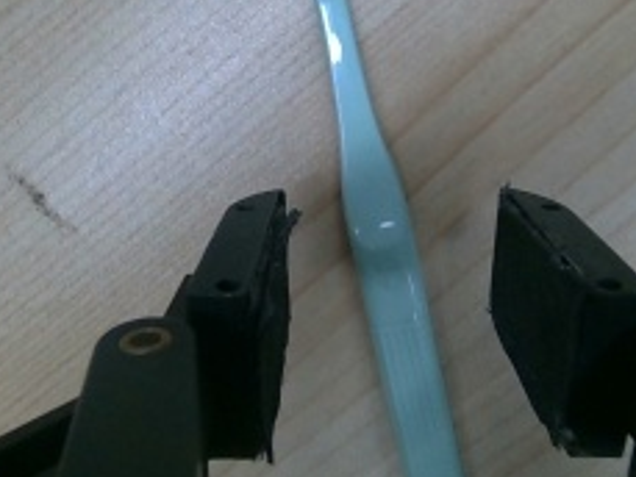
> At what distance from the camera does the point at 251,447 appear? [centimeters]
Approximately 7.8 centimeters.
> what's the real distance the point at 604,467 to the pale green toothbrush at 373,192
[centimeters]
Around 8.3 centimeters, point to point.
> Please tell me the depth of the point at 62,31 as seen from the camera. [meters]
Maybe 0.120 meters.
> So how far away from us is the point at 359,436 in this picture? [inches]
5.5 inches, roughly.
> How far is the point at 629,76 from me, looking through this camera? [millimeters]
115 millimeters from the camera.
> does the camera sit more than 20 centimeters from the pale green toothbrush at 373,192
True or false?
false
